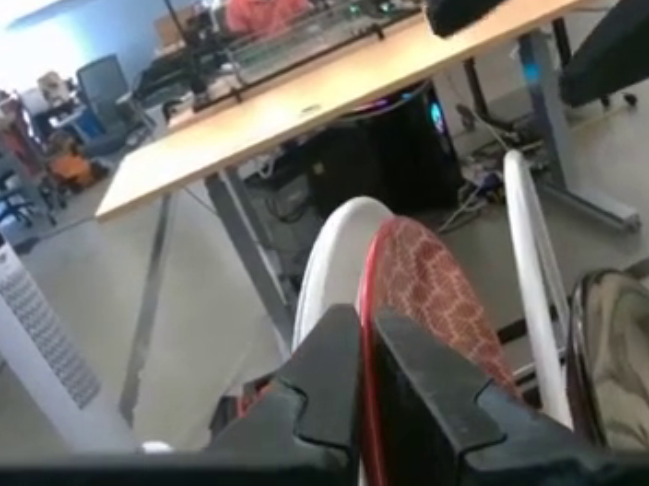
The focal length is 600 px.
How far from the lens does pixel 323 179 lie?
2.28 metres

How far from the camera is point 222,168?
1.67 metres

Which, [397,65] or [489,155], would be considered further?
[489,155]

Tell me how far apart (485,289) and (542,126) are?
2.253 feet

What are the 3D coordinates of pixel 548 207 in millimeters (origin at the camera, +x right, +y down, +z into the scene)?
(878, -142, 2359)

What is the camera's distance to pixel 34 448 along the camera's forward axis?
7.540 ft

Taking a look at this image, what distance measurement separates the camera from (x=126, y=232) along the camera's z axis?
168.92 inches

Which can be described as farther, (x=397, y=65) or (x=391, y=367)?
(x=397, y=65)

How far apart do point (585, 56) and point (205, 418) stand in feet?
6.74

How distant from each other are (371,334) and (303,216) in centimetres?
222.5

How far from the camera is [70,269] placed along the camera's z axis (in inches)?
158.68

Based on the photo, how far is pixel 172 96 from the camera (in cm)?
271.9

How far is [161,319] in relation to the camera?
2.83m

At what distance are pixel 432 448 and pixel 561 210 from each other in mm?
2400

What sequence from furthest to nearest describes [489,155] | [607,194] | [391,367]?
[489,155] > [607,194] > [391,367]

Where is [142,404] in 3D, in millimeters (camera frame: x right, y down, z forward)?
(-690, 611, 2264)

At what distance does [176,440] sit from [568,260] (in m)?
1.44

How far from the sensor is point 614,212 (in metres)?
2.04

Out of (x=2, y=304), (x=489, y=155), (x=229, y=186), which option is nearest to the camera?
(x=2, y=304)

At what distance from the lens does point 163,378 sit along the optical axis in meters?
2.37

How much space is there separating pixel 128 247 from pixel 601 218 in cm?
295.9

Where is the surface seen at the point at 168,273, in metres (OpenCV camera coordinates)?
(-0.870, 0.168, 3.319)

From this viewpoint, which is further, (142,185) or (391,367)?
(142,185)
